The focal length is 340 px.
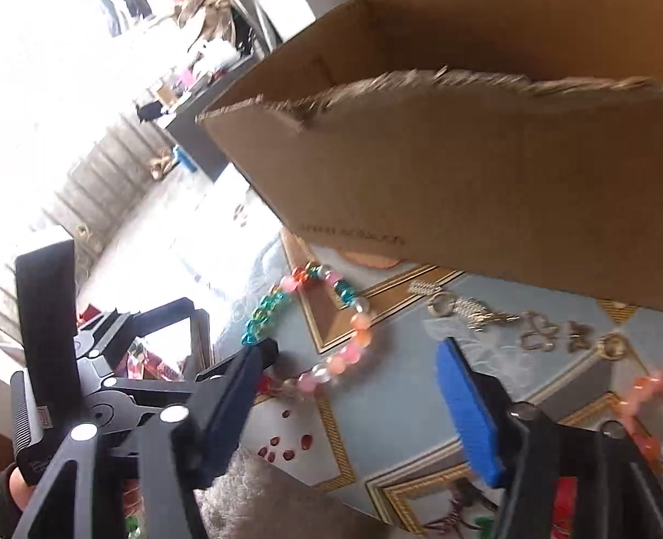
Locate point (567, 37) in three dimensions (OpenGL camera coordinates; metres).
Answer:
(0.208, 0.208, -0.187)

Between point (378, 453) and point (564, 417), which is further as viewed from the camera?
point (378, 453)

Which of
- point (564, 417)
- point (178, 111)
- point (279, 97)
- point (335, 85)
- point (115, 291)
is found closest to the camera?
point (564, 417)

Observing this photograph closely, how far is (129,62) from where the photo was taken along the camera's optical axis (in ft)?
5.857

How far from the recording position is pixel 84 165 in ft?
5.841

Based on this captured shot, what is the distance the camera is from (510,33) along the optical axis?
8.40 inches

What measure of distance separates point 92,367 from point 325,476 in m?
0.135

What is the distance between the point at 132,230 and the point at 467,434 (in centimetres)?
222.2

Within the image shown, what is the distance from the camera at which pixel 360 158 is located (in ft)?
0.472

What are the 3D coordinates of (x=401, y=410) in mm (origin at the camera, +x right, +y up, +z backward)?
(35, -71, -155)

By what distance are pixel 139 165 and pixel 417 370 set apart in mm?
2591

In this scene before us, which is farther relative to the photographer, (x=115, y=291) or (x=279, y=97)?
(x=115, y=291)

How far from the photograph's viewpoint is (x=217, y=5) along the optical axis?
145.7 centimetres

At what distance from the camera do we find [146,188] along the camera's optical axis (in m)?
2.177

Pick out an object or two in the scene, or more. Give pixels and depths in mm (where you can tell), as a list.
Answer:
- silver-gold metal chain [476, 314]
- open cardboard box [514, 194]: 116 mm

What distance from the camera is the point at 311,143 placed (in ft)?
0.493

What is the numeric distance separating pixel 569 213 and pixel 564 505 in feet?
0.408

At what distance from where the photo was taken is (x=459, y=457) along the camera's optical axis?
128 millimetres
